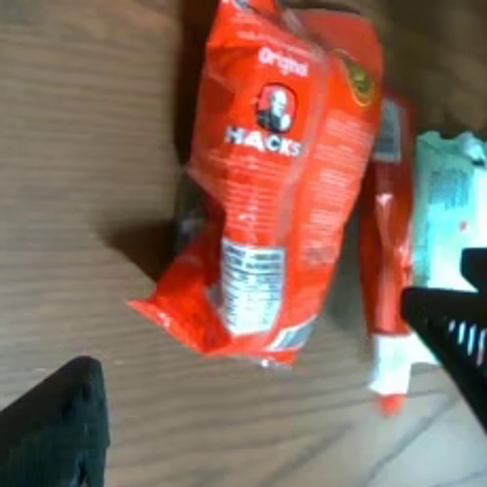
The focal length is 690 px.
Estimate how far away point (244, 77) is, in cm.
22.8
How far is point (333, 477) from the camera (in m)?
0.358
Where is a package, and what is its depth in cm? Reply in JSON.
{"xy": [289, 98], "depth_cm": 23.6}
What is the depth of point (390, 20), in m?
0.341
